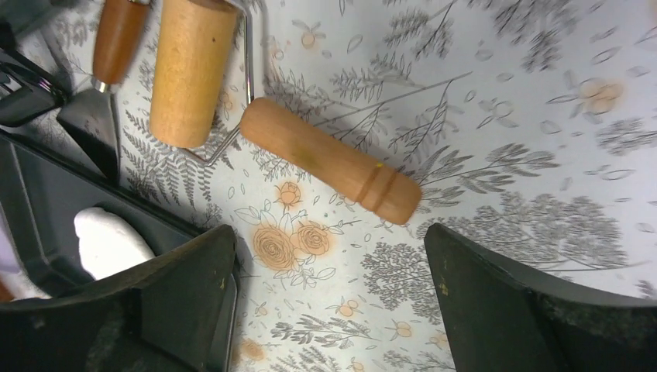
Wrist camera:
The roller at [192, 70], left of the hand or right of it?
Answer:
left
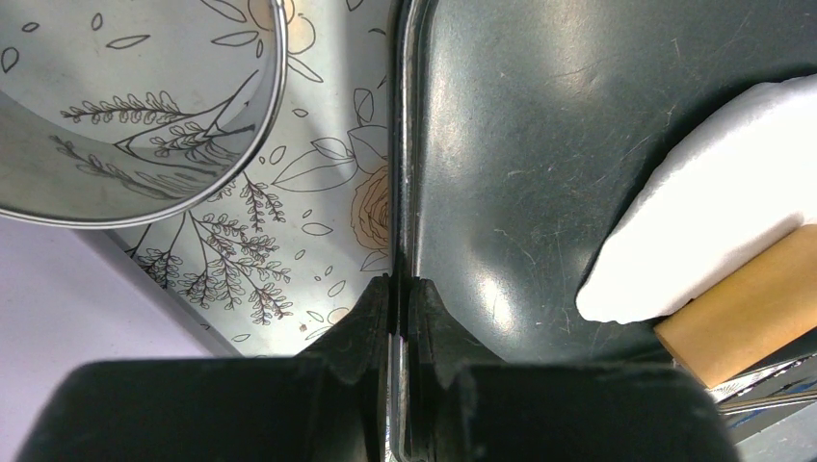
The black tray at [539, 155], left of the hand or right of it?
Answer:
right
